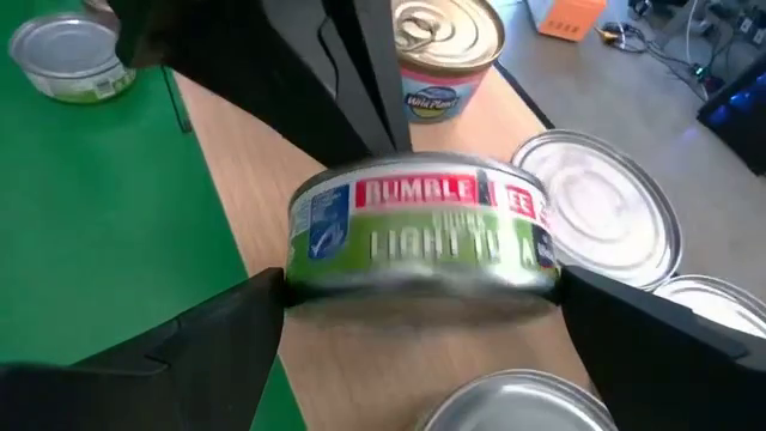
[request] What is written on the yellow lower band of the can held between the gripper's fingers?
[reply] The band is green, reading "Light Tuna".
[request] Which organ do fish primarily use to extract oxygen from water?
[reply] Fish primarily use their gills to extract oxygen from water.
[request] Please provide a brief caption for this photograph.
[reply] Robotic gripper holding a tuna can above a table.
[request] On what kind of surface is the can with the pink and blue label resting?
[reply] A light wooden surface.
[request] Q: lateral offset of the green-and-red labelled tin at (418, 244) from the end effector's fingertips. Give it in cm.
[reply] left by 0.4
